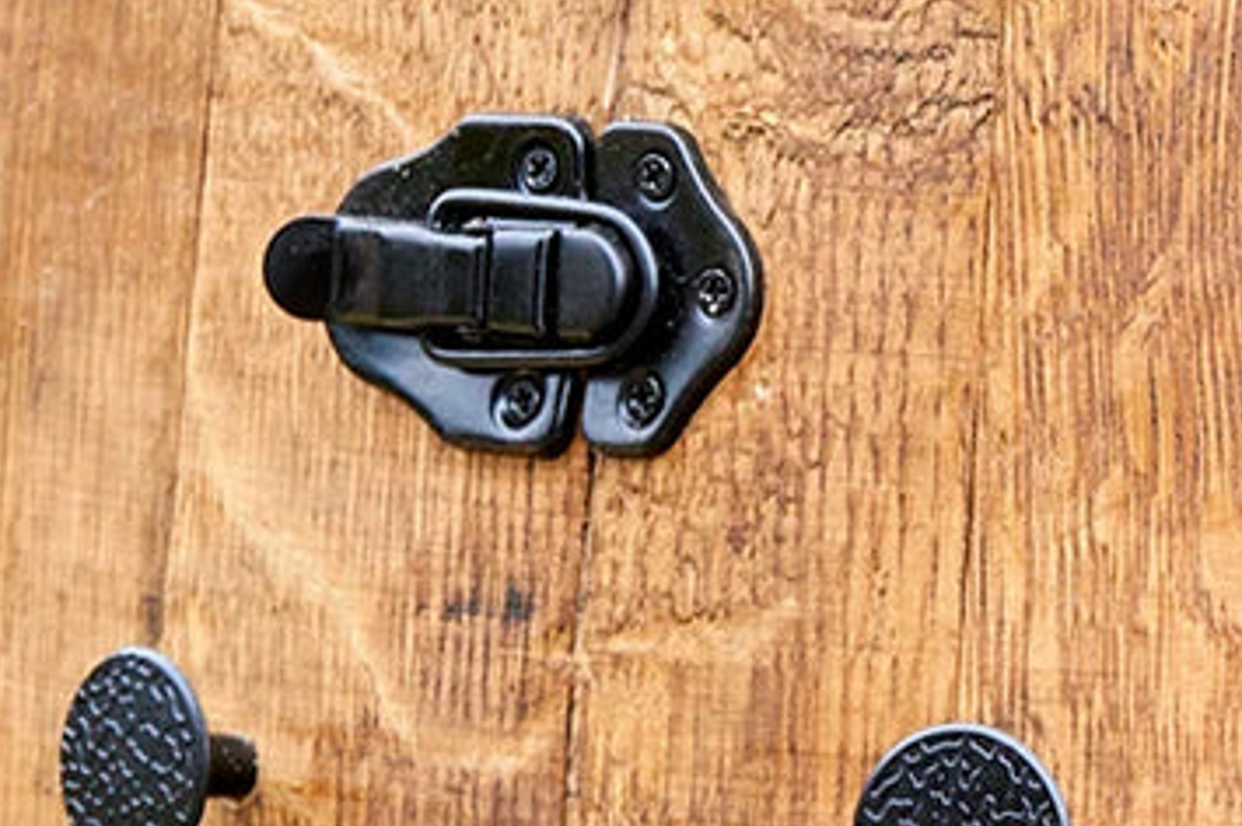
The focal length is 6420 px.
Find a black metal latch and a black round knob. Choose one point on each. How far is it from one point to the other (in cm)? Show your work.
Black metal latch: pixel (533, 281), depth ≈ 89.6 cm
Black round knob: pixel (145, 764), depth ≈ 91.6 cm
Difference across the image ≈ 8.8 cm
Depth difference = 91.6 − 89.6 = 2.0 cm
Total distance = √(difference across the image² + depth difference²) = √(8.8² + 2.0²) = 9.0 cm
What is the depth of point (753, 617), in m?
0.89
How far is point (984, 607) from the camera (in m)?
0.88
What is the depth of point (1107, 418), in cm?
88.1
